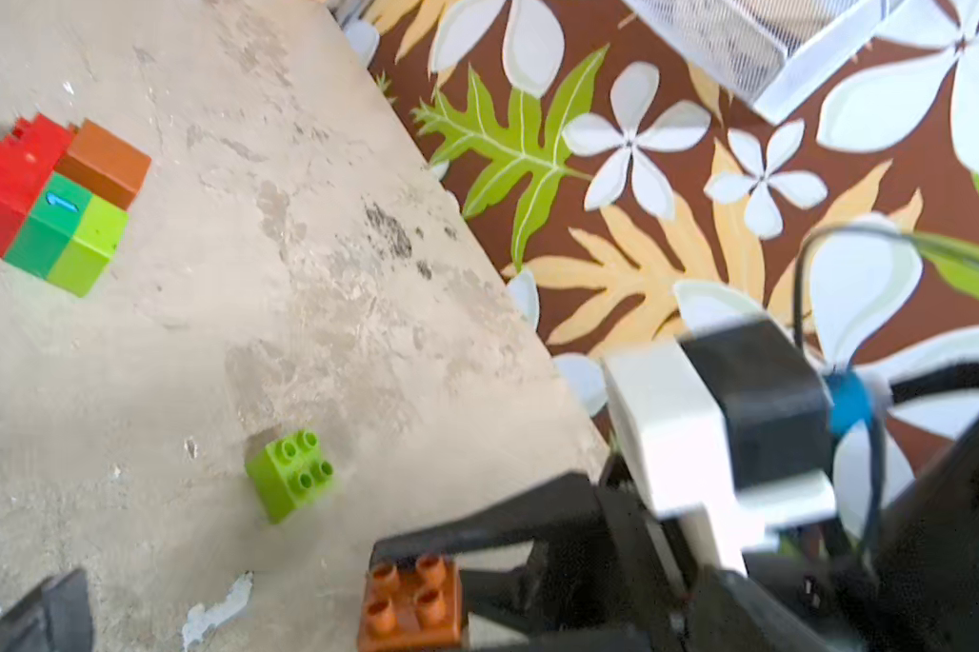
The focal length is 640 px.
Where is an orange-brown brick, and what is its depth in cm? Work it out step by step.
Location: (416, 597)
Edge pixels: (362, 619), (460, 602)
Apparent span = √((460 − 362)² + (619 − 602)²) = 99 px
Real span ≈ 3.1 cm
Depth = focal length × real span ÷ apparent span = 640 × 3.1 ÷ 99 = 20.0 cm
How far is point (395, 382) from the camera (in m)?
0.445
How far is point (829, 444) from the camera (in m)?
0.151
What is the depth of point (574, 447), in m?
0.575
